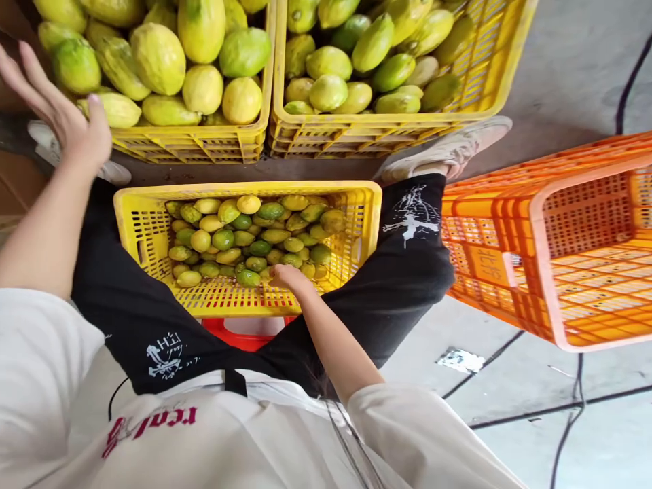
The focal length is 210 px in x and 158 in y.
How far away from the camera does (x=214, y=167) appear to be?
54.0cm

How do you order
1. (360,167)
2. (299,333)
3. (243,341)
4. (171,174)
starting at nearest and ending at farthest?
(299,333) < (243,341) < (171,174) < (360,167)

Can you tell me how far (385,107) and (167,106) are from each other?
1.182 ft

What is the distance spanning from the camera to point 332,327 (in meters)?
0.344

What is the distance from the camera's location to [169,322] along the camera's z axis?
0.303 meters

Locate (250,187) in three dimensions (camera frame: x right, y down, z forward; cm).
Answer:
(-12.9, -13.7, 35.8)

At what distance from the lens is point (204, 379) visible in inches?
10.54

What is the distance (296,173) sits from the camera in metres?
0.623

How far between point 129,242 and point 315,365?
1.481 ft

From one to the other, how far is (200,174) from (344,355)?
64.4 centimetres

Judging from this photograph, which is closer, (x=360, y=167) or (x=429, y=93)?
(x=429, y=93)

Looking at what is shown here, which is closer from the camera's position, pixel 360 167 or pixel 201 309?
pixel 201 309

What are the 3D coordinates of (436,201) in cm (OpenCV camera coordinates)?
(21.2, -12.1, 57.0)

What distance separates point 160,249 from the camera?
438mm

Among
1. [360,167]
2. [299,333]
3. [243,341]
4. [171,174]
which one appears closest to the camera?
[299,333]

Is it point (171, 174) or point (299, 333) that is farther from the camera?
point (171, 174)

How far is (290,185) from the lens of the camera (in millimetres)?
378

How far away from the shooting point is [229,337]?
456 mm

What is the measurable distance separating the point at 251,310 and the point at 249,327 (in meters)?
0.356

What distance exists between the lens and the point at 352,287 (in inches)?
16.37

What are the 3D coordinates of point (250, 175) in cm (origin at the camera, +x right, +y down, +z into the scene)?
(-21.2, -27.0, 58.9)

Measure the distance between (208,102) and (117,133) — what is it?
0.174 meters

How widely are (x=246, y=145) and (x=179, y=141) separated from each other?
0.445ft
